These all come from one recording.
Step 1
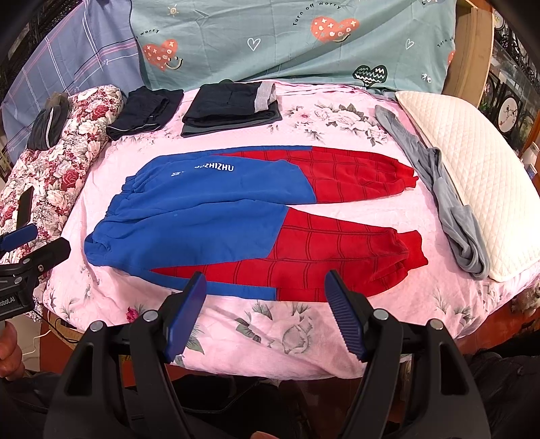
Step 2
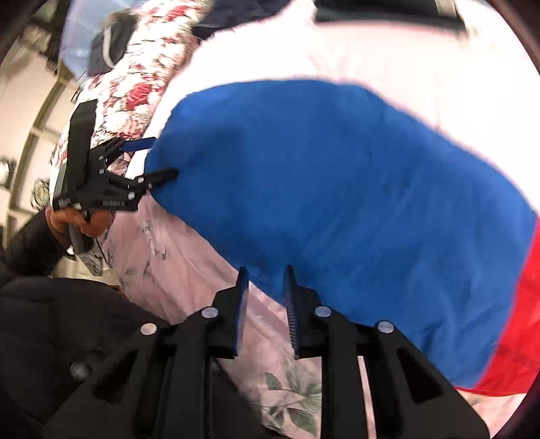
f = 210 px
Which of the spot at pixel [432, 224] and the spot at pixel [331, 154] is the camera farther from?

spot at pixel [331, 154]

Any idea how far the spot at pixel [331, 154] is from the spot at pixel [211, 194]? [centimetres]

10.5

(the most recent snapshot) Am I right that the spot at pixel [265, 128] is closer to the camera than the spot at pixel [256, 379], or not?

no

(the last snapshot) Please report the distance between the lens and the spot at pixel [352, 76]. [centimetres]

16.7

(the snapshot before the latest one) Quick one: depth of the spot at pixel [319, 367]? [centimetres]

19.6

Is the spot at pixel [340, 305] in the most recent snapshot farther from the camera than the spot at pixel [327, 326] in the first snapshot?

no

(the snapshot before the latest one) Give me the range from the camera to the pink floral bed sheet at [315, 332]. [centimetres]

22.1

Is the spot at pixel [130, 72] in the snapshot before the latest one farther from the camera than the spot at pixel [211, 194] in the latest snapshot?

yes

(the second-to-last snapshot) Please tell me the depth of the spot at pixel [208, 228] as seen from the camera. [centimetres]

31.9

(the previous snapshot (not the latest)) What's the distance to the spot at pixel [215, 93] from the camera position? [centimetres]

48.0

